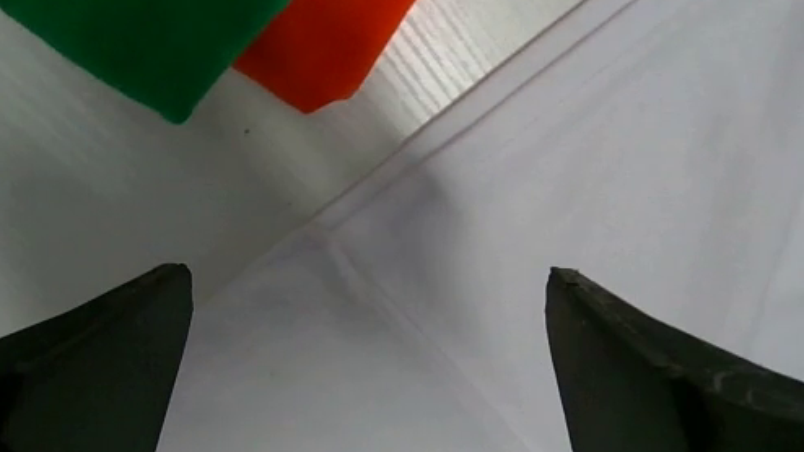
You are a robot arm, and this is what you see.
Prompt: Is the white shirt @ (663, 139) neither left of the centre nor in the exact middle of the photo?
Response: yes

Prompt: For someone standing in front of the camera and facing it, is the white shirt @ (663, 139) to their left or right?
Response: left

